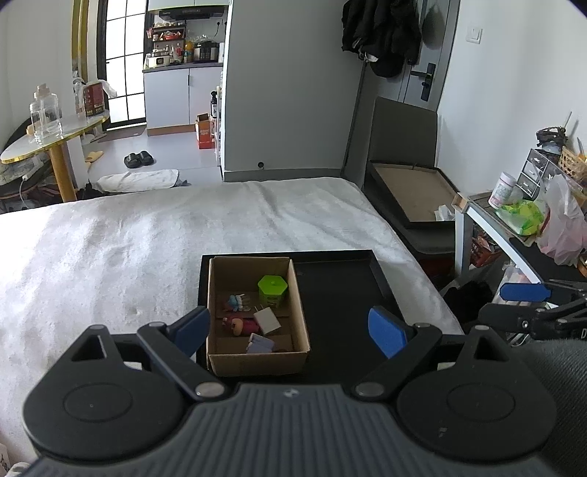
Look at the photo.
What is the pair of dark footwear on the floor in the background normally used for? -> It is worn on the feet to protect them while walking.
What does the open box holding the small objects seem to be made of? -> It seems to be made of brown cardboard.
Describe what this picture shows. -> Two dark robot arms or grippers reach over a white-covered surface where an open cardboard box of small items sits on a black mat, with tables, a door and a kitchen area in the background.
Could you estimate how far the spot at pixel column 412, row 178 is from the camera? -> 998 mm.
